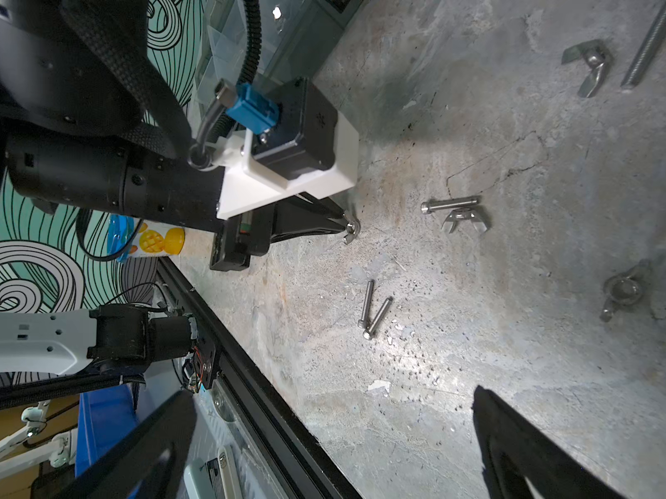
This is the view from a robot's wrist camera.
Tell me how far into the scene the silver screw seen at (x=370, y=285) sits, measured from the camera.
22.7 centimetres

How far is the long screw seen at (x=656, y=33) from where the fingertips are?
20.8 centimetres

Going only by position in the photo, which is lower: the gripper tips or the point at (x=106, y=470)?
The point at (x=106, y=470)

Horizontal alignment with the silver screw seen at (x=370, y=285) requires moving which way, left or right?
Right

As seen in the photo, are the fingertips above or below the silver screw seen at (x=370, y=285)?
Below

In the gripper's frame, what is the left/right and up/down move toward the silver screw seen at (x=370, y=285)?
3.5 centimetres right, 3.9 centimetres down

